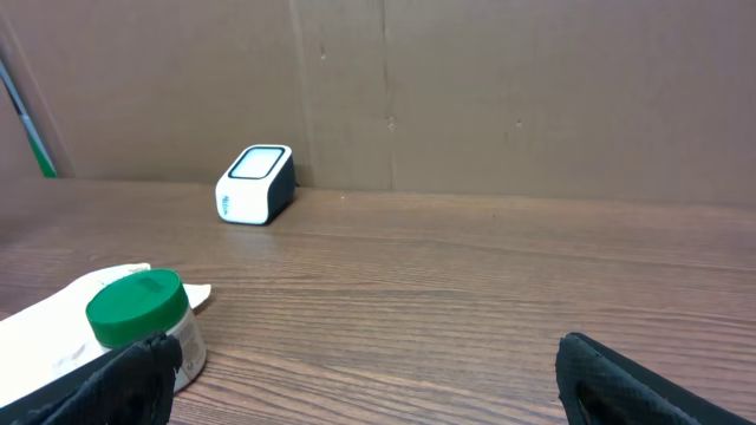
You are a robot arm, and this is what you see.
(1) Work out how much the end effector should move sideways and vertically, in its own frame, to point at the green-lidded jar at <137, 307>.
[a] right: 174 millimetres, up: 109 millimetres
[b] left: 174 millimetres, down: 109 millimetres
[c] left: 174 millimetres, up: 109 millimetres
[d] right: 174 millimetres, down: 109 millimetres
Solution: [b]
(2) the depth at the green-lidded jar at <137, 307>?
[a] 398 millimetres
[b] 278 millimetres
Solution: [b]
